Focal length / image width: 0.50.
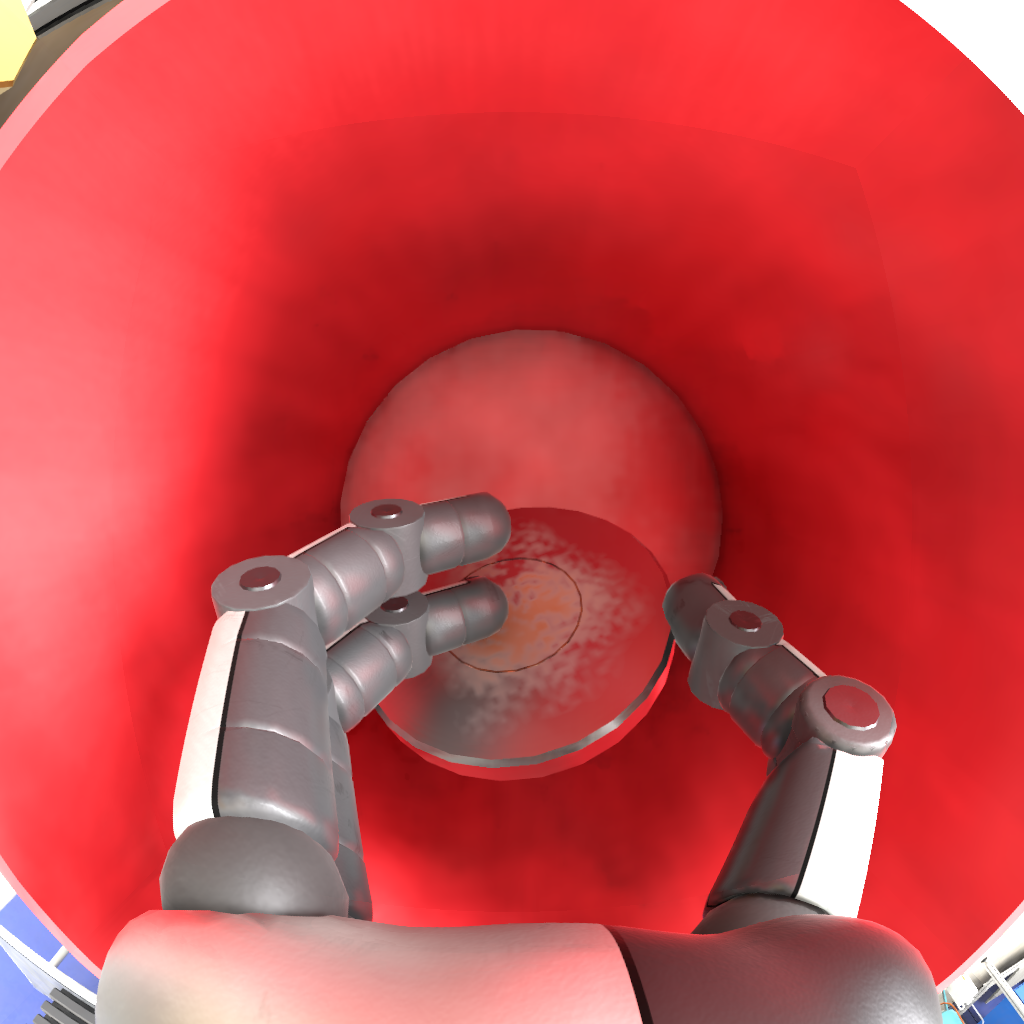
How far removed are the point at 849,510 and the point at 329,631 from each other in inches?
6.98

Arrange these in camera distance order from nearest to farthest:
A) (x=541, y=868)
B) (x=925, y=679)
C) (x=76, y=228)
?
1. (x=76, y=228)
2. (x=925, y=679)
3. (x=541, y=868)

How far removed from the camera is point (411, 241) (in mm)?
138

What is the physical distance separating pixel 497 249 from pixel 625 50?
4.03 inches

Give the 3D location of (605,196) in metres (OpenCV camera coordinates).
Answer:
(0.025, -0.086, 0.119)

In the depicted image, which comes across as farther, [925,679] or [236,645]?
[925,679]

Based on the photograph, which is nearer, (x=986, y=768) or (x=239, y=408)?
(x=986, y=768)

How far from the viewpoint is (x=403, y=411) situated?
0.288m

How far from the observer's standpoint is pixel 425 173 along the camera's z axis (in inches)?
4.02

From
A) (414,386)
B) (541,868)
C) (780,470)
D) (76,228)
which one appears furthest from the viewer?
(414,386)

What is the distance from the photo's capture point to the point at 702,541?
29.5cm

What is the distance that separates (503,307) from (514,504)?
113mm

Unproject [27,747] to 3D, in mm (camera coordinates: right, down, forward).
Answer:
(-116, 56, 73)

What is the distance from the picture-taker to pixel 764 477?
8.97 inches

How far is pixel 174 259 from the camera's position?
0.082 metres

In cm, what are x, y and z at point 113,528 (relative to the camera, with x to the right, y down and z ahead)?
(-11.0, 0.5, 11.0)

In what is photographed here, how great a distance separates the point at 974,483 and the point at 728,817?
0.153 metres

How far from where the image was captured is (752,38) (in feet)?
0.160

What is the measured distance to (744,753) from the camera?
188 millimetres

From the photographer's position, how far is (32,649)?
81 millimetres

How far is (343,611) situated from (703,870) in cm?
17.0

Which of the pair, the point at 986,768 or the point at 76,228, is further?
the point at 986,768

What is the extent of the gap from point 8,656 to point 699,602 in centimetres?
16.8
